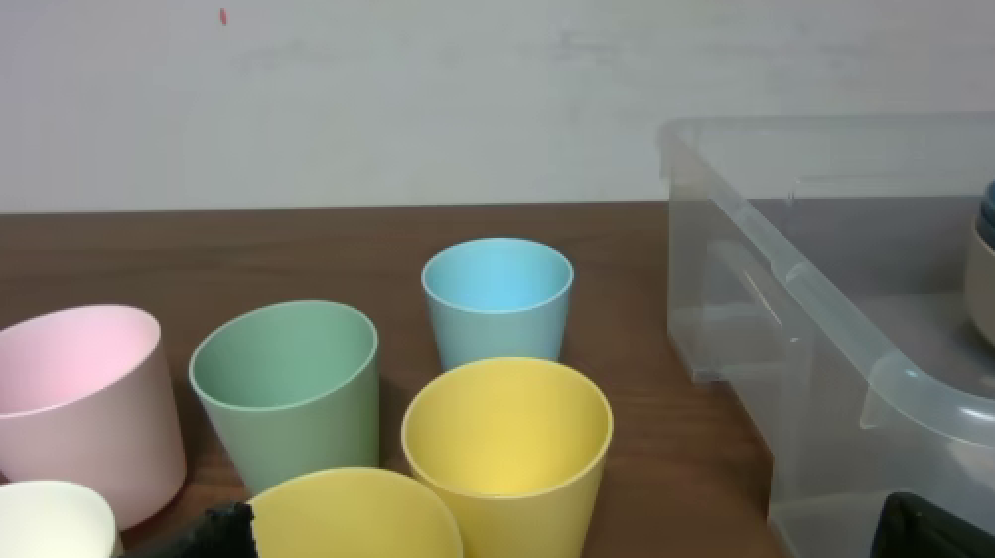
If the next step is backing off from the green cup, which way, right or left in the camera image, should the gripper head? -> right
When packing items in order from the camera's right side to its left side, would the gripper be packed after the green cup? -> no
